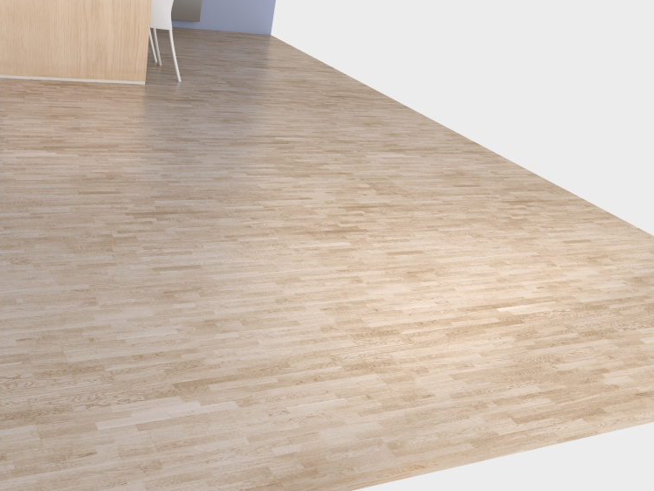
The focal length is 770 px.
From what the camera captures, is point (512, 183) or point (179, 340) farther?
point (512, 183)

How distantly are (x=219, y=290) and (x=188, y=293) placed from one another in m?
0.13

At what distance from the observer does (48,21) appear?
4.98 m

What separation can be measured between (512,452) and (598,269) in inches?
67.2

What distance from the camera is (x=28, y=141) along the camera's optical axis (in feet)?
13.0

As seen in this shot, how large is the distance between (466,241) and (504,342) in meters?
0.95

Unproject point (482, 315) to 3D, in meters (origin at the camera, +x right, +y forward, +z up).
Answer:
(0.61, 3.07, -0.28)

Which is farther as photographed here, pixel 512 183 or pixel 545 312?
pixel 512 183

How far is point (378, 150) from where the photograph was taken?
4949 mm

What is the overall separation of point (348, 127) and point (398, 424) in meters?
3.30

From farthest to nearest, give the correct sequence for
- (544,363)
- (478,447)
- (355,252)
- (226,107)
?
(226,107) → (355,252) → (544,363) → (478,447)

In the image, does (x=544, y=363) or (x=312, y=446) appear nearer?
(x=312, y=446)

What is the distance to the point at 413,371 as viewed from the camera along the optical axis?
8.53 ft

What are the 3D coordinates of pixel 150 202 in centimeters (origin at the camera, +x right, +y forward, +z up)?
(-81, 353, 20)

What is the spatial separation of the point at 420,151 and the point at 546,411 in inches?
111

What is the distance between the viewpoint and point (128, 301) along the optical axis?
2678mm

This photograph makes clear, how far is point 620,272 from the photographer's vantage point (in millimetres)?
3763

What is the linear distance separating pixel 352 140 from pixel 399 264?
1.85m

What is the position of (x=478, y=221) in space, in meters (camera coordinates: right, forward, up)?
(0.79, 4.07, 0.12)

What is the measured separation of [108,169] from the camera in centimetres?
381

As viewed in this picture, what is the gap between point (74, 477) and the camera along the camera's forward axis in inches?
73.4

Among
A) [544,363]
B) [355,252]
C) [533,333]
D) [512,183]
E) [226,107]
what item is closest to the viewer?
[544,363]

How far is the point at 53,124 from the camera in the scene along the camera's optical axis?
14.1 feet
